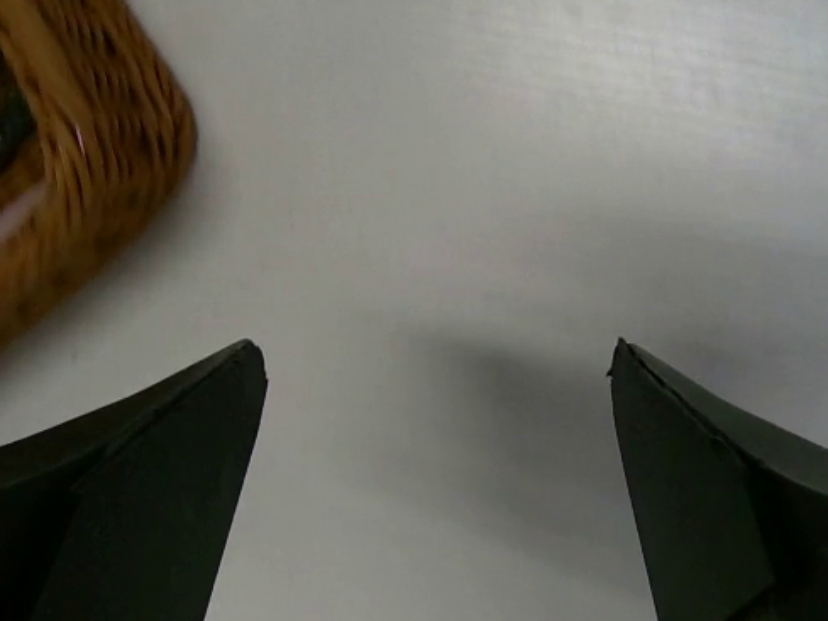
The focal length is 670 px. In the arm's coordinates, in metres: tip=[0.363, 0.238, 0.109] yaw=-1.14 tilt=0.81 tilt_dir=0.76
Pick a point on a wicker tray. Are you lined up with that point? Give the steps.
Wicker tray: pixel (112, 149)
Spot straight below the gripper: (532, 301)
Gap right in the picture ≈ -0.136 m
Gap up in the picture ≈ 0.051 m
Picture right, in the arm's axes = (cos(yaw), sin(yaw)) = (cos(-1.14), sin(-1.14)) = (0.418, -0.909)
Picture up, in the arm's axes = (-sin(yaw), cos(yaw)) = (0.909, 0.418)
Move = gap right × picture right + gap up × picture up = -0.136 × (0.418, -0.909) + 0.051 × (0.909, 0.418) = (-0.010, 0.145) m
Goal = tip + move = (0.363, 0.238) + (-0.010, 0.145) = (0.353, 0.383) m
Distance to move = √((-0.010)² + 0.145²) = 0.145 m
Lined up (within 0.02 m)? 0.145 ≥ 0.02, so no
